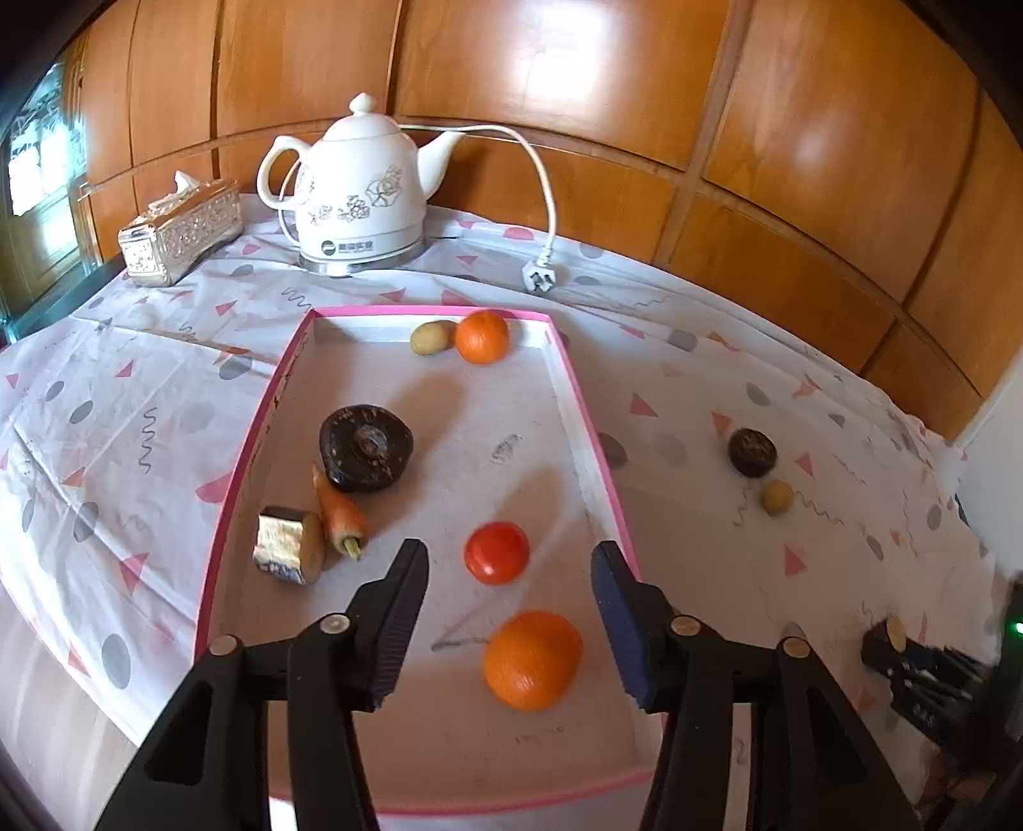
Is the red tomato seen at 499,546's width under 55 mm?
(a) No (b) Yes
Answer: b
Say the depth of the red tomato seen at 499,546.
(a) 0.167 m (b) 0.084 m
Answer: a
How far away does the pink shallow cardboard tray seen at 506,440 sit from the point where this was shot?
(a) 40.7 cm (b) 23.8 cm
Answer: b
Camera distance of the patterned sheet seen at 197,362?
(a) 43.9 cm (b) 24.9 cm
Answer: b
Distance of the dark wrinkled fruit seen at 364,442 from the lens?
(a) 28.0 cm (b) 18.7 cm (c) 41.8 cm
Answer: b
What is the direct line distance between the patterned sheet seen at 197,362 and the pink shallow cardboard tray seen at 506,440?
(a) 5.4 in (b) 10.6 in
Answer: b
